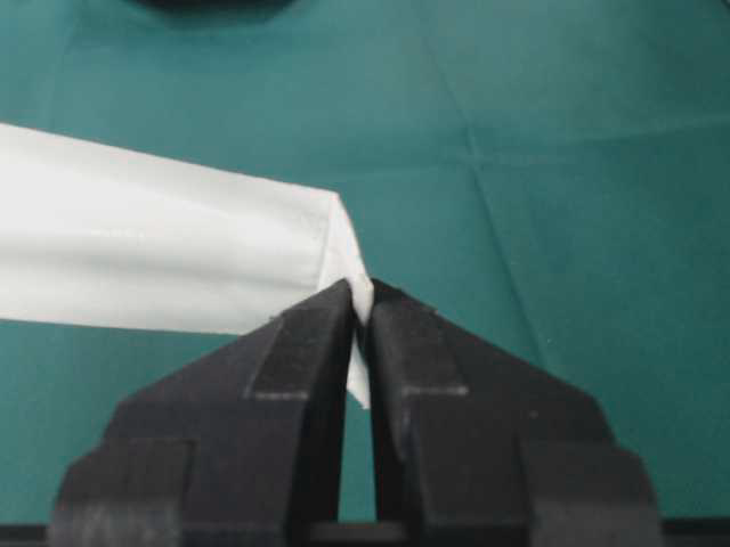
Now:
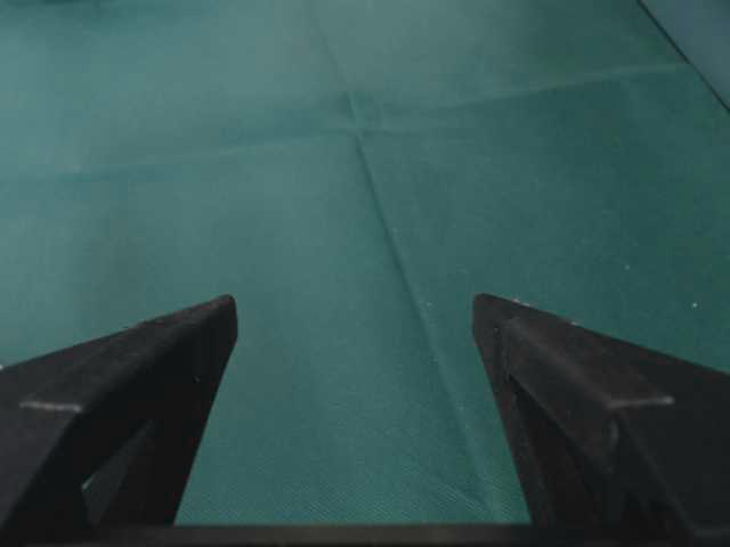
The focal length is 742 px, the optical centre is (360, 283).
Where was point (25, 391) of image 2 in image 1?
on the gripper
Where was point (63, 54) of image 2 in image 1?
[141, 62]
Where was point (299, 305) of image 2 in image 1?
hidden
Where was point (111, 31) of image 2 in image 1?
[187, 41]
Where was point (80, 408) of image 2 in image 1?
on the gripper
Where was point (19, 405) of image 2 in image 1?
on the gripper
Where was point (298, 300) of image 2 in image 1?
hidden
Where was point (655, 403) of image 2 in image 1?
on the gripper
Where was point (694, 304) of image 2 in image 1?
out of view
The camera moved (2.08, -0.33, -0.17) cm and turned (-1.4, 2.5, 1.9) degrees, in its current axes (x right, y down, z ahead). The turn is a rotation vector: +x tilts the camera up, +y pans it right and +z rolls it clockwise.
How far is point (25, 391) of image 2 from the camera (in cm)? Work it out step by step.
Match in image 1: it moves with the camera, so can't triangulate
Estimated depth ≈ 9.3 cm
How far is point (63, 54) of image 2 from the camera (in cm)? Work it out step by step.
Match in image 1: (141, 62)
Lens distortion: small
Corrected for the turn = (141, 62) rotated by (1.4, -2.5, -1.9) degrees = (96, 47)
Shift in x = 96 - 63 = 33 px
Pixels from centre = 96 - 360 = -264 px
Depth = (focal length * move right - pixels from centre * move ahead) / shift = (742 * 2.08 - (-264) * (-0.17)) / 33 = (1543.36 - 44.88) / 33 = 1498.48 / 33 = 45.4 cm
